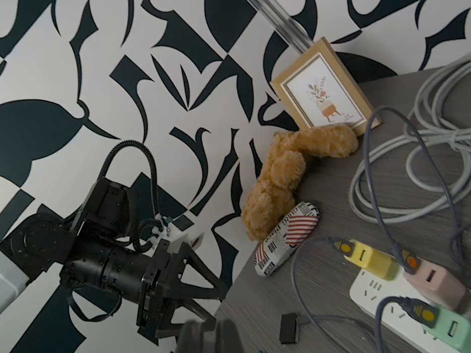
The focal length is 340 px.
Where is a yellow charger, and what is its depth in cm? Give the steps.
Pixel: (362, 256)
Opposite edges: (336, 241), (396, 272)
Size in pixels = sqrt((396 - 336)^2 + (272 - 241)^2) = 68 px
Real size ≈ 7.7 cm
Distance = focal length * real size / size in pixels = 340 * 7.7 / 68 = 38.5 cm
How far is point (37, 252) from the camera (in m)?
0.406
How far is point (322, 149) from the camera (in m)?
0.679
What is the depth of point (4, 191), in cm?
64.9
